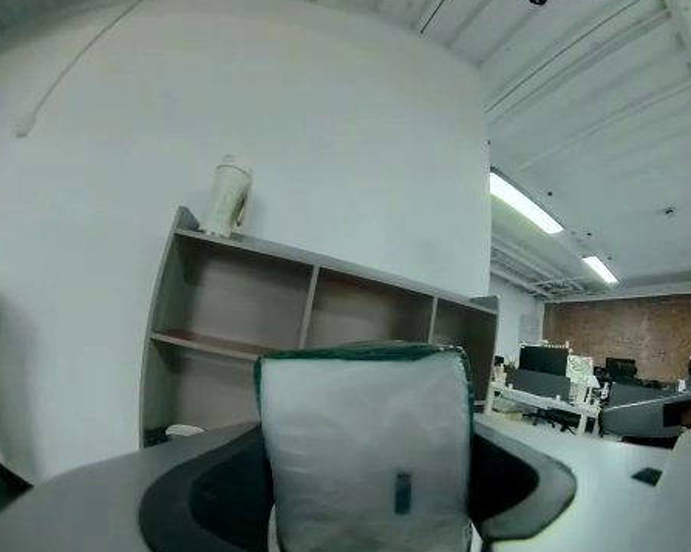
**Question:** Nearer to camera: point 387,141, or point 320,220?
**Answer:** point 320,220

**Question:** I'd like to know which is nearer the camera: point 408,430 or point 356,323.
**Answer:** point 408,430

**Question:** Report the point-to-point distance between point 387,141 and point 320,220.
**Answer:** approximately 15.7in

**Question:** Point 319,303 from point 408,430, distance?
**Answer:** approximately 21.6in

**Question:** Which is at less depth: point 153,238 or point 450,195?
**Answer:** point 153,238

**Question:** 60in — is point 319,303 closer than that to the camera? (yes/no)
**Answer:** yes

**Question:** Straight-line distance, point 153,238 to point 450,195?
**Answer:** approximately 37.1in

